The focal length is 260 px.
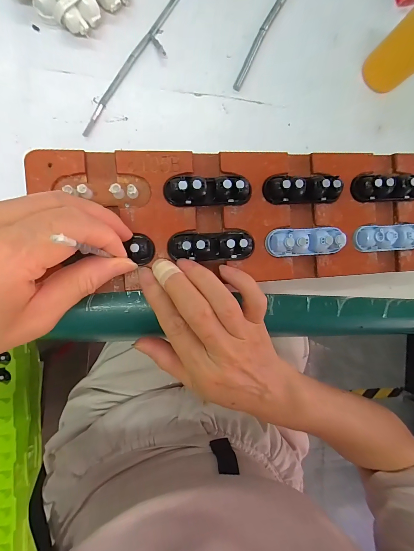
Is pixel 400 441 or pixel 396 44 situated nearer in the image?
pixel 396 44

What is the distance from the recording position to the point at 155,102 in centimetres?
20.6

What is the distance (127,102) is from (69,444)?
0.38 meters

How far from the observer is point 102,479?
0.30 m

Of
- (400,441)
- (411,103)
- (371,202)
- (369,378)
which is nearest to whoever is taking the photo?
(371,202)

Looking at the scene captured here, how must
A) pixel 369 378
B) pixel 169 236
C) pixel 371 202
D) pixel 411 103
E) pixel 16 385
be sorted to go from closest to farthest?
1. pixel 169 236
2. pixel 371 202
3. pixel 411 103
4. pixel 16 385
5. pixel 369 378

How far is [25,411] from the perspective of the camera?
1.468ft

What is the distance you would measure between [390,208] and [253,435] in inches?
11.95

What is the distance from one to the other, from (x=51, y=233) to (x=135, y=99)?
152 mm

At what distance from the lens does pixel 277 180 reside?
19.3 cm

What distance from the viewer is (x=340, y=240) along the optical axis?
0.20 meters

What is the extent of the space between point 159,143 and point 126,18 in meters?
0.09

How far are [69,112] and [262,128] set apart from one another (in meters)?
0.15

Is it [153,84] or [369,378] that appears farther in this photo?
[369,378]

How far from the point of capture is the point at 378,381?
4.273ft

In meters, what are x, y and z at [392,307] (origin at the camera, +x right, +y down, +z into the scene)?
(0.171, 0.030, 0.243)

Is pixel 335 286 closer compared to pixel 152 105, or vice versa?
pixel 152 105

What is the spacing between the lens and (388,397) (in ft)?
3.86

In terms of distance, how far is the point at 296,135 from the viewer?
22.6 cm

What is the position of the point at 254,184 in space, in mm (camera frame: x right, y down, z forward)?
(36, -69, 201)

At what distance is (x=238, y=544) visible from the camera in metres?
0.19

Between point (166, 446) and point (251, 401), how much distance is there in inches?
7.08

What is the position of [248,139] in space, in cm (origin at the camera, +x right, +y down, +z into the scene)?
(3.4, -11.1, 21.6)
